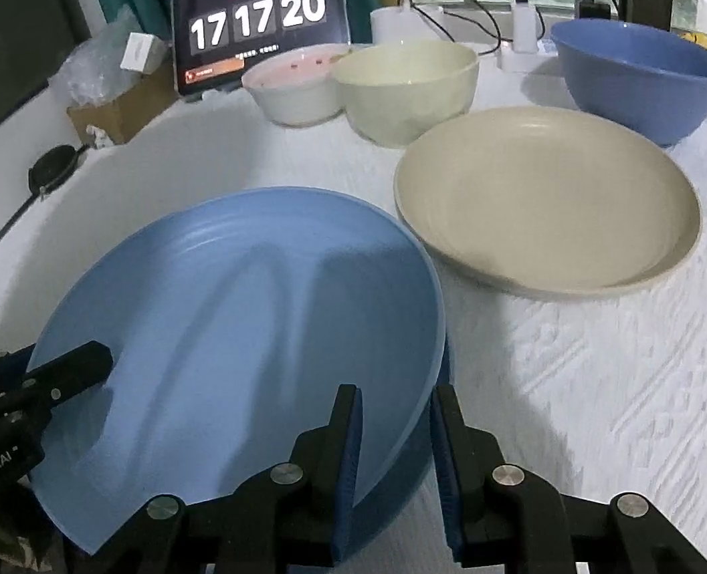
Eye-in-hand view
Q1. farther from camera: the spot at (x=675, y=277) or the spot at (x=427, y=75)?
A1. The spot at (x=427, y=75)

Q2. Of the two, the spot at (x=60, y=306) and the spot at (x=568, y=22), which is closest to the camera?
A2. The spot at (x=60, y=306)

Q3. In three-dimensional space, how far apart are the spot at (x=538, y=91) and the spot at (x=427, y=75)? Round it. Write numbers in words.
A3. Twelve centimetres

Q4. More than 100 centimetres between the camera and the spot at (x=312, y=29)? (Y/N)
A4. N

